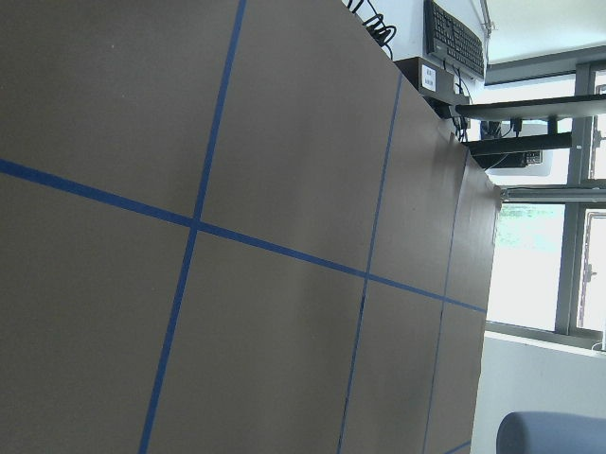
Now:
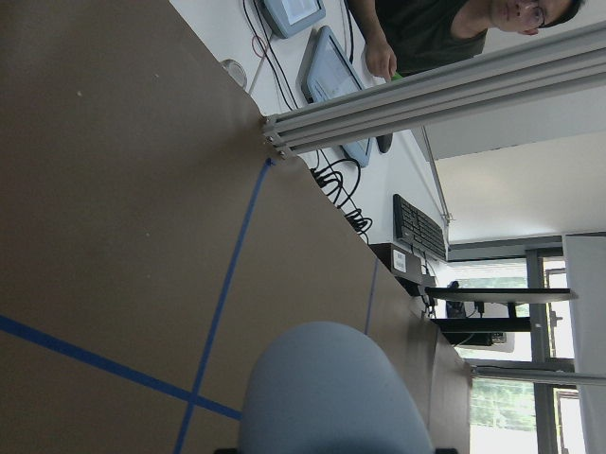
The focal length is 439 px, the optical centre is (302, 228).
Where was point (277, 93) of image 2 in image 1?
out of view
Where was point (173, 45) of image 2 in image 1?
out of view
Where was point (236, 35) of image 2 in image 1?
out of view
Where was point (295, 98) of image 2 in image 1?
out of view
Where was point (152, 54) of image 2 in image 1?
out of view
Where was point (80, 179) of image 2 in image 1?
out of view
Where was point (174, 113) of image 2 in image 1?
out of view
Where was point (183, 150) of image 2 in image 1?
out of view
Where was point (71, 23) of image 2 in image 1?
out of view
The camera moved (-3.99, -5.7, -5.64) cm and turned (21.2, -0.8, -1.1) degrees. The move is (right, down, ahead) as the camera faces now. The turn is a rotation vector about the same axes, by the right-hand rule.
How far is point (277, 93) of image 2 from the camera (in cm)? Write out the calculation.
In image 1: out of view, so can't triangulate
Depth by eye ≈ 88.3 cm
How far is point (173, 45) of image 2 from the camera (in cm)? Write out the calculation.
In image 1: out of view, so can't triangulate
Depth by eye ≈ 50.7 cm
